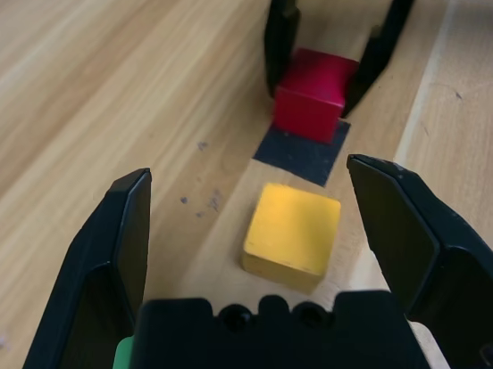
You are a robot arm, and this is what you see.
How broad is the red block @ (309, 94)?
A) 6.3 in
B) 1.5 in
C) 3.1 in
B

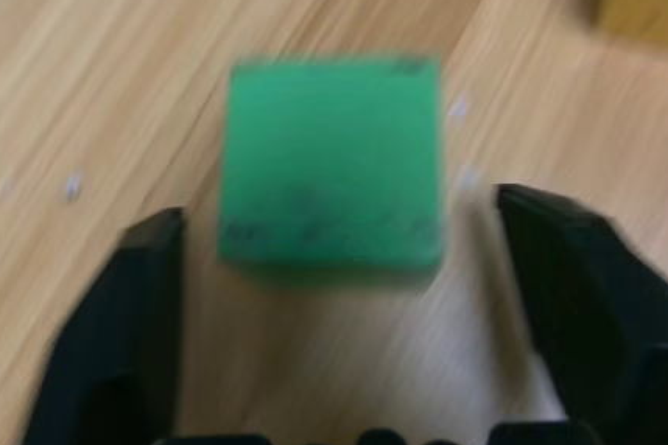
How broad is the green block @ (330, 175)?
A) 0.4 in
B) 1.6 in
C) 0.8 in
B

